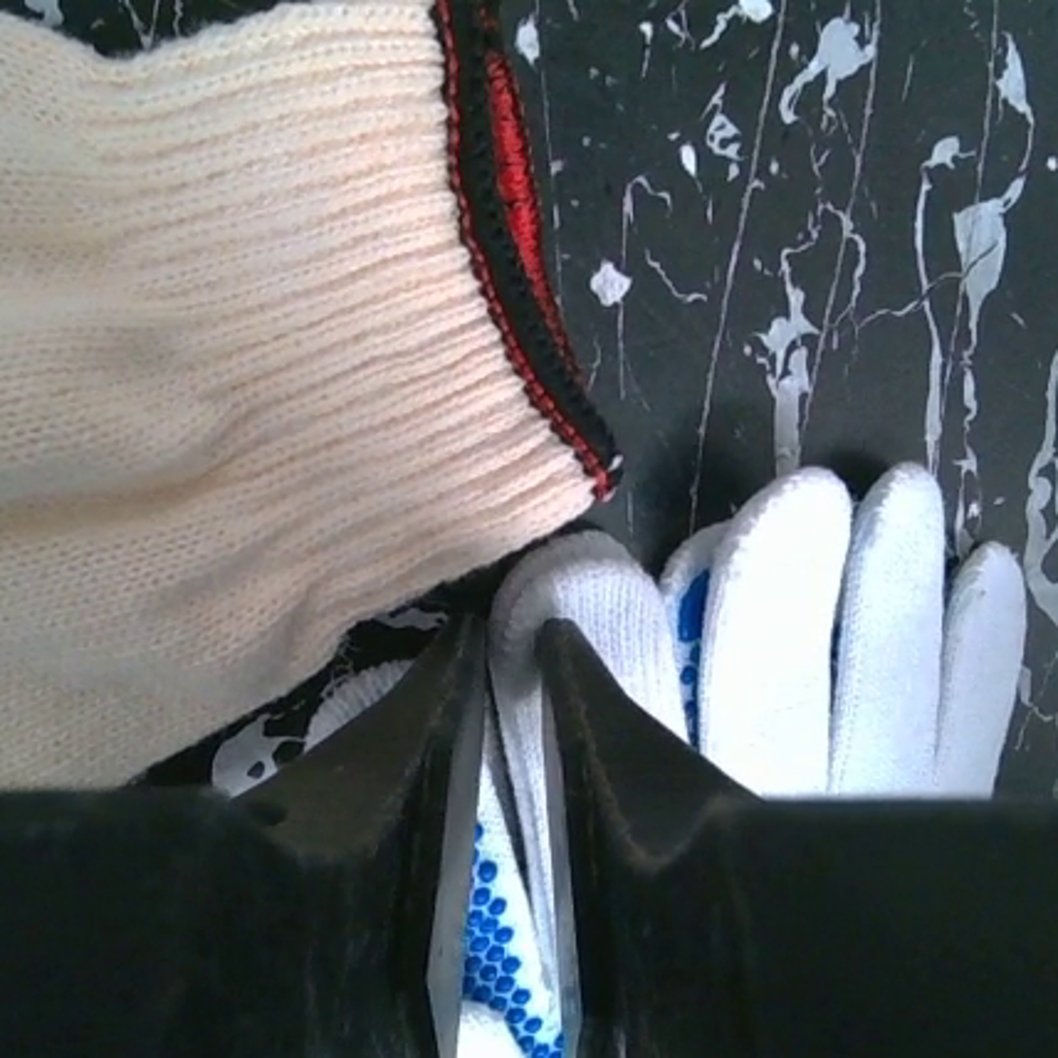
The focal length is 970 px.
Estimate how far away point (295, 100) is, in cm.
11.6
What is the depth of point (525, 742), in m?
0.150
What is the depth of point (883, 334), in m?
0.175
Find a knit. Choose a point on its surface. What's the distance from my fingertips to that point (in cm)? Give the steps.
Where the fingertips would meet: at (510, 639), depth ≈ 14.9 cm
Knit: at (156, 359), depth ≈ 11.3 cm
Ahead = object depth − fingertip depth = 11.3 − 14.9 = -3.6 cm
Right of the fingertips ≈ -4.1 cm
Down from the fingertips ≈ -3.7 cm
Total distance = √(ahead² + right² + down²) = √((-3.6)² + (-4.1)² + (-3.7)²) = 6.6 cm
